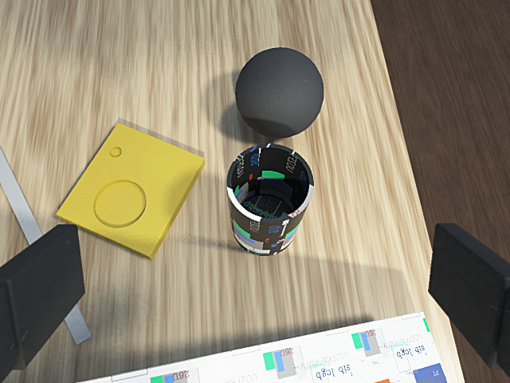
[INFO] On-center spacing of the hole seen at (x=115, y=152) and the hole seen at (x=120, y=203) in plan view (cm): 4
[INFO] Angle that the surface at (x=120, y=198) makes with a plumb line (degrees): 90
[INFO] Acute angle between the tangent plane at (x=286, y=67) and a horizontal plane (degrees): 7
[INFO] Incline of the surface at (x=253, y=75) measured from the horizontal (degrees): 38
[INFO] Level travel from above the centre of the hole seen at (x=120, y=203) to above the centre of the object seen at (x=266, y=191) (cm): 11
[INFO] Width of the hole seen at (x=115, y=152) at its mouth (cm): 1
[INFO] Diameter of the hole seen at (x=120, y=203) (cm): 4
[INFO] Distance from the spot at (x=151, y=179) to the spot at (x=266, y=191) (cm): 9
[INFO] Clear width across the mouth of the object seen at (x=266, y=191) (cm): 5
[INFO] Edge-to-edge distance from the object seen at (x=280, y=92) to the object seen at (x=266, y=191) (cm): 4
